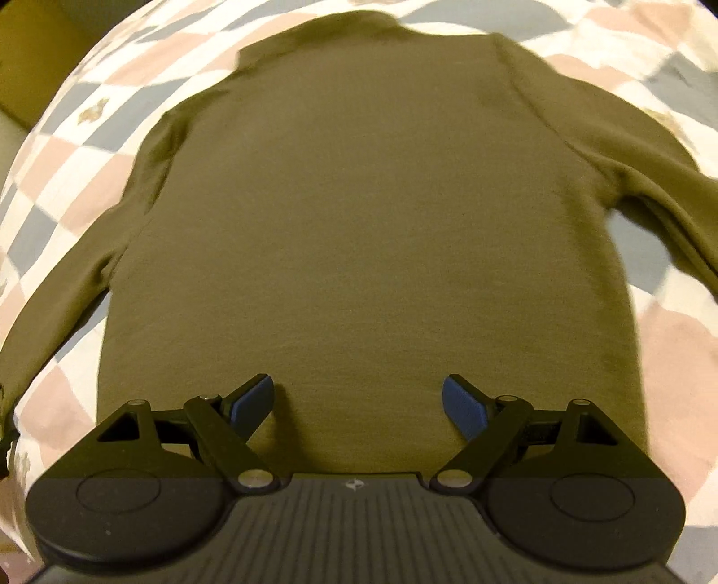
Prompt: what is distance of the spot at x=540, y=87 to the camera
A) 36.0 centimetres B) 154.6 centimetres C) 17.4 centimetres D) 74.6 centimetres
Response: C

Prompt: please estimate depth for the spot at x=156, y=307
A) 41.6 centimetres B) 20.1 centimetres
Response: B

Prompt: Estimate the distance from the camera to the spot at x=269, y=265.
A) 9.4 centimetres B) 2.3 centimetres C) 4.6 centimetres D) 19.0 centimetres
Response: D

Prompt: The spot at x=316, y=188 is how far from the camera?
A) 29.0 centimetres B) 19.8 centimetres
Response: B

